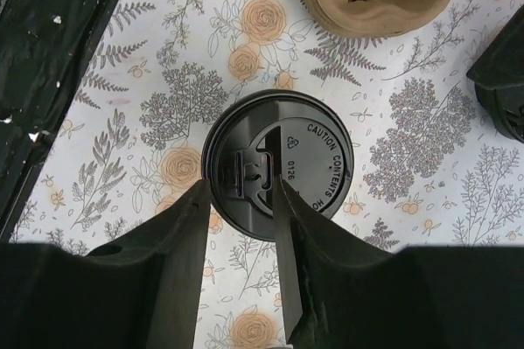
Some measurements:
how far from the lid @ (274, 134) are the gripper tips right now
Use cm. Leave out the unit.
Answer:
5
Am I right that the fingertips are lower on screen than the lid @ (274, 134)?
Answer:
yes
